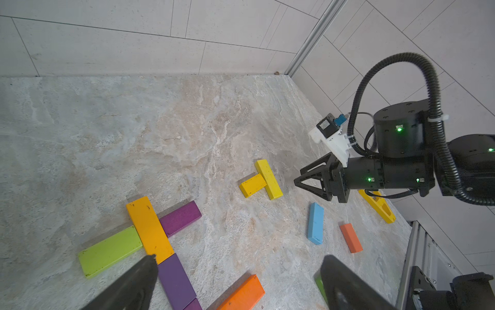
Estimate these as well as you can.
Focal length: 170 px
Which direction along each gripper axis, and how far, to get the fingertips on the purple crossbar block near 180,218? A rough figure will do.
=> Using the gripper's own axes, the move from the fingertips to the purple crossbar block near 180,218 is 9cm to the left, 10cm down and 14cm forward.
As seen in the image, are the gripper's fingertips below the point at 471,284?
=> No.
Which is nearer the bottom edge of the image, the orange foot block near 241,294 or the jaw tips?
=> The orange foot block near 241,294 is closer to the bottom edge than the jaw tips.
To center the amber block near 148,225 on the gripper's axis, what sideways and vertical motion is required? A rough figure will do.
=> To center the amber block near 148,225 on the tool axis, the gripper moves 13cm to the left and 9cm down.
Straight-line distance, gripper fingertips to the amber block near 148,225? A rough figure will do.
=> The distance from the fingertips to the amber block near 148,225 is 19cm.
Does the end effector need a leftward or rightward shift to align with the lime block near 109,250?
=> To reach the lime block near 109,250, the hand has to go left.
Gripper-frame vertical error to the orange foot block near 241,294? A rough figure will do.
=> The TCP, moving up or down in the tool frame to center on the orange foot block near 241,294, needs to go 18cm down.
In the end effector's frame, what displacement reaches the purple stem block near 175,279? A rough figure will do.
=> The TCP reaches the purple stem block near 175,279 after a tool-frame translation of 8cm to the left, 14cm down and 7cm forward.
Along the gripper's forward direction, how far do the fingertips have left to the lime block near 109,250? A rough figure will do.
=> In the pointing direction, the distance still to close between the jaws and the lime block near 109,250 is 8cm.
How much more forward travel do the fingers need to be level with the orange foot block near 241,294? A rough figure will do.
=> Along the gripper's pointing direction, the orange foot block near 241,294 lies ahead of the fingertips by 8cm.
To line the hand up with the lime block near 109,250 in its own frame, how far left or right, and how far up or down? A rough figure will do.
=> To line the gripper up with the lime block near 109,250 in its own frame, it should move 16cm to the left and 9cm down.
